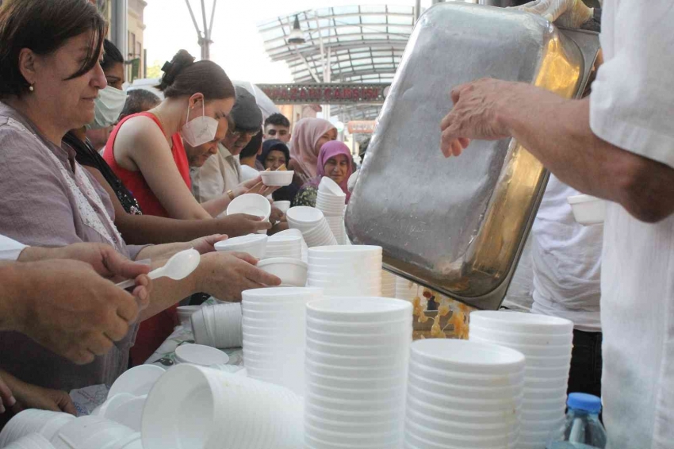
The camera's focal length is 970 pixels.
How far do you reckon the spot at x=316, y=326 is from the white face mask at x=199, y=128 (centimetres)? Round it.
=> 187 cm.
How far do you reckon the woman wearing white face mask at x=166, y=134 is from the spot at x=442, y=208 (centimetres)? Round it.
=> 145 cm.
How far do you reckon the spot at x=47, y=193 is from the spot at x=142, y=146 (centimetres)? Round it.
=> 97 cm.
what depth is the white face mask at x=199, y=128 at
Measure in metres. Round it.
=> 3.42 m.
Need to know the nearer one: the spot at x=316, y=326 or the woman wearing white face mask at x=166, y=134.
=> The spot at x=316, y=326.
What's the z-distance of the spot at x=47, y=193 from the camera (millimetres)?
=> 2176 mm.
